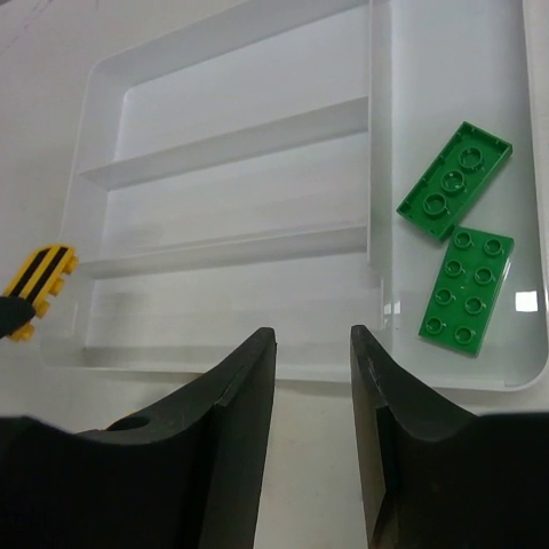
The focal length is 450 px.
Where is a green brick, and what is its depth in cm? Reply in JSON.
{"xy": [464, 168], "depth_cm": 24.8}
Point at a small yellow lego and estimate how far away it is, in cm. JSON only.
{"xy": [37, 280], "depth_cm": 26.2}
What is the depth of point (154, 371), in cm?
32.0
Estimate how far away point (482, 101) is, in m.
0.27
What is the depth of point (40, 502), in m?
0.04
